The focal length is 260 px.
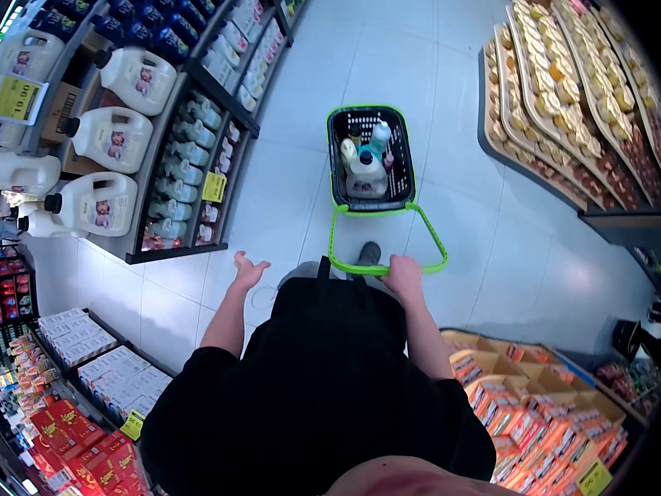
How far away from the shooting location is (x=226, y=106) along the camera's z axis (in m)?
1.064

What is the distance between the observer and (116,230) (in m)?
0.637

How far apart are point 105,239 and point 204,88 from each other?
79.5 centimetres

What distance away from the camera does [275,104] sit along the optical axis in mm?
1540

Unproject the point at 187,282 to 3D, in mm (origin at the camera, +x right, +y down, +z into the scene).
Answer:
(-1049, 260, 1651)

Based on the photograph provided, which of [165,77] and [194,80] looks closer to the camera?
[165,77]

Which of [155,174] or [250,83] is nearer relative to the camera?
[155,174]

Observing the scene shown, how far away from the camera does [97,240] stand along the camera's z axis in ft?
2.476

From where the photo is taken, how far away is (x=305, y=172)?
5.239ft

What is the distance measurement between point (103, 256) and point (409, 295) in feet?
8.585

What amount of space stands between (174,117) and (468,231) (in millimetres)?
1722

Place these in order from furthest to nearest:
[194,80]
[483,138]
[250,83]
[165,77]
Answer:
[483,138] → [250,83] → [194,80] → [165,77]

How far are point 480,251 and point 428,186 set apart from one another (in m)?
0.569

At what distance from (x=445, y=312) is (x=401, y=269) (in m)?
1.205

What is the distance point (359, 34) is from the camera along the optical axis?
138.8cm

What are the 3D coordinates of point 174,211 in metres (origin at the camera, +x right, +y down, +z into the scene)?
(-0.680, -0.164, 0.958)

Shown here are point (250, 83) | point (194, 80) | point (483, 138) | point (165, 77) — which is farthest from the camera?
point (483, 138)

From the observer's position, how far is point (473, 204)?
1.489 m

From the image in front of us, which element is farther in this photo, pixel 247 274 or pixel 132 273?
pixel 132 273

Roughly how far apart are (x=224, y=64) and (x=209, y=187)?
2.095ft

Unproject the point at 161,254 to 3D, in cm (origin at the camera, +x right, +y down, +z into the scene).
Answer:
(-78.6, 3.1, 100.1)

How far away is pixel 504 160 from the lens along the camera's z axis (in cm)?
142.2

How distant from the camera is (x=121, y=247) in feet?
2.399
